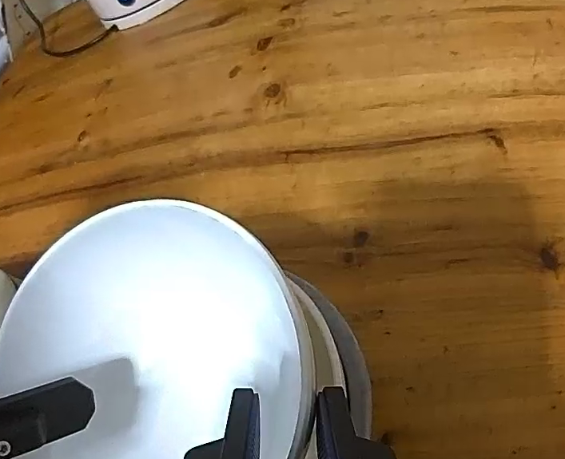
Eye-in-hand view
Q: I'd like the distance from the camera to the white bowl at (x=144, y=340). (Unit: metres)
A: approx. 0.173 m
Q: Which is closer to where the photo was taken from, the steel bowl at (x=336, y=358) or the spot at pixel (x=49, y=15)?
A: the steel bowl at (x=336, y=358)
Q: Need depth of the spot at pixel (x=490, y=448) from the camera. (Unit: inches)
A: approx. 6.4 in
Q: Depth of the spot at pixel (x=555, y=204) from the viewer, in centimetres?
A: approx. 20.8 cm
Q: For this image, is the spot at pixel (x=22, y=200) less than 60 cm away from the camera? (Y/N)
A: Y
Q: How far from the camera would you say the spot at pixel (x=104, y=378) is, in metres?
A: approx. 0.168 m
